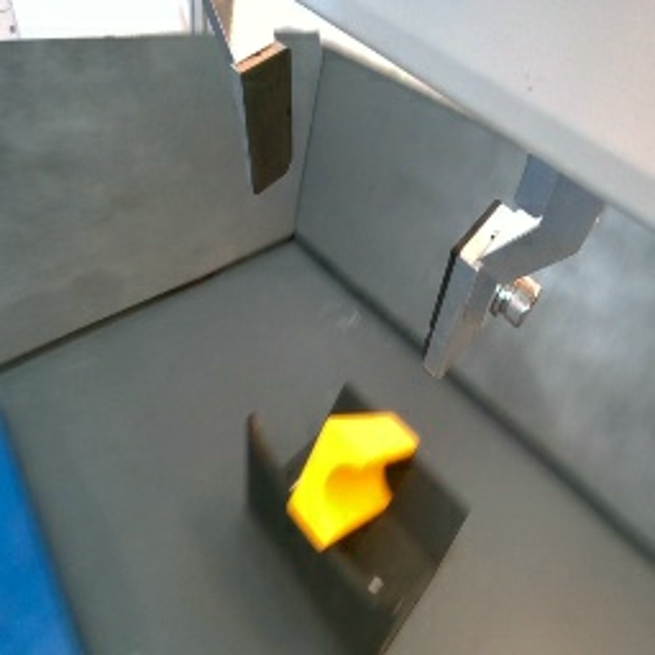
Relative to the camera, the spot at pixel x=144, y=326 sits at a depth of 40.0 cm.
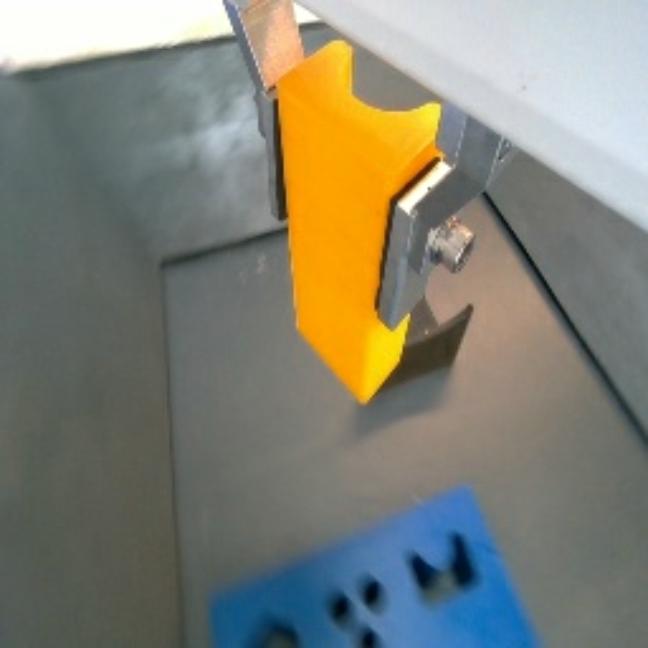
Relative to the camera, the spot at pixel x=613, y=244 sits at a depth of 48.2 cm.
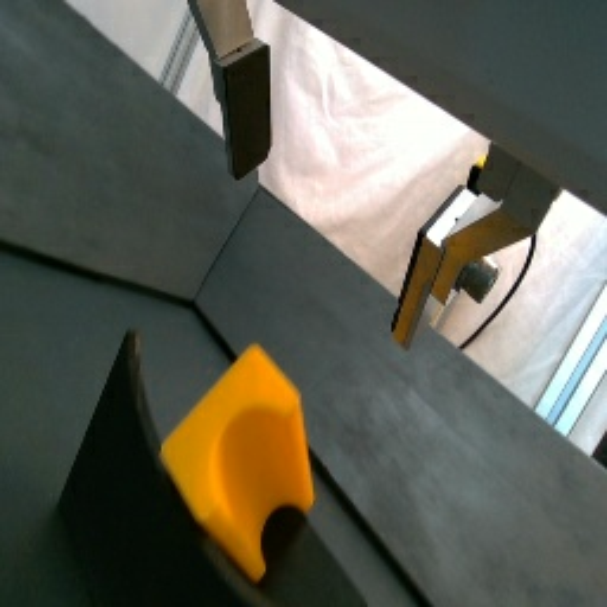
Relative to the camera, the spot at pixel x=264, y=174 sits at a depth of 70.3 cm.
